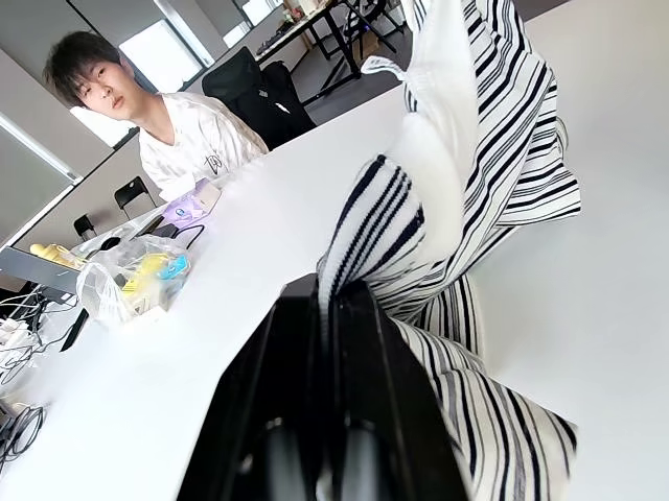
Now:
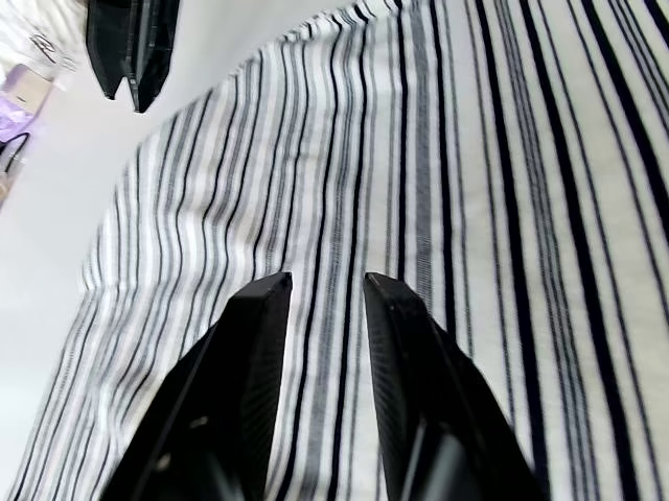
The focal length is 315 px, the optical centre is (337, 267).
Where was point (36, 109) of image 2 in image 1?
[209, 209]
